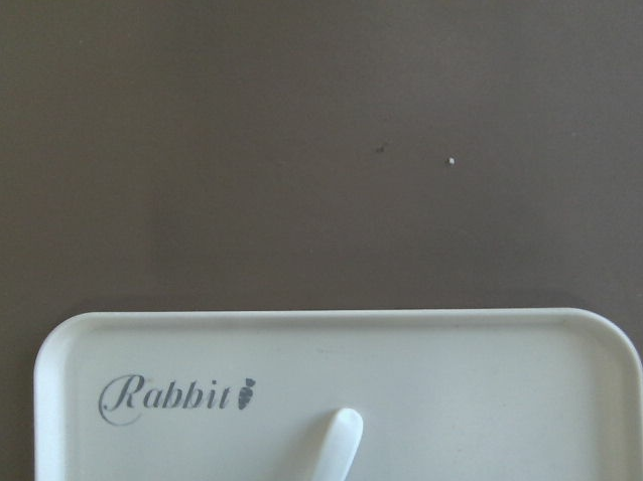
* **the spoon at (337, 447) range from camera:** 24.3 centimeters
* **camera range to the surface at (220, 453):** 24.9 centimeters
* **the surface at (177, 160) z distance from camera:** 25.9 centimeters
